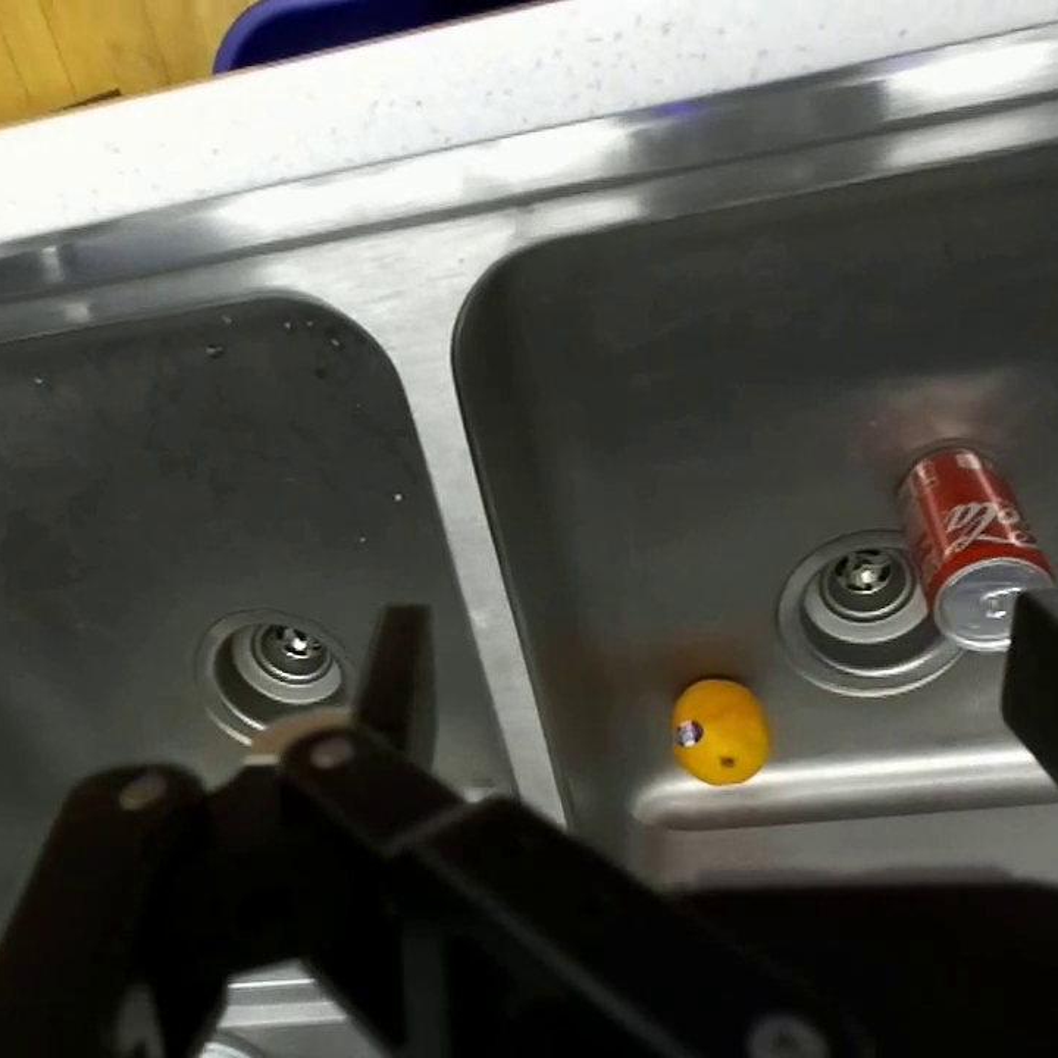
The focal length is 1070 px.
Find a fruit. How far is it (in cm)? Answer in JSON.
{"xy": [722, 736], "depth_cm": 61.6}
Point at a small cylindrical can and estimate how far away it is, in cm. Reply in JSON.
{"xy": [976, 553], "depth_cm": 49.3}
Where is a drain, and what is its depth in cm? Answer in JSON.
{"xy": [866, 644], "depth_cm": 66.5}
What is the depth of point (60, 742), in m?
0.726
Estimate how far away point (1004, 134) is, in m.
0.374
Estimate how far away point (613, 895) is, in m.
0.085
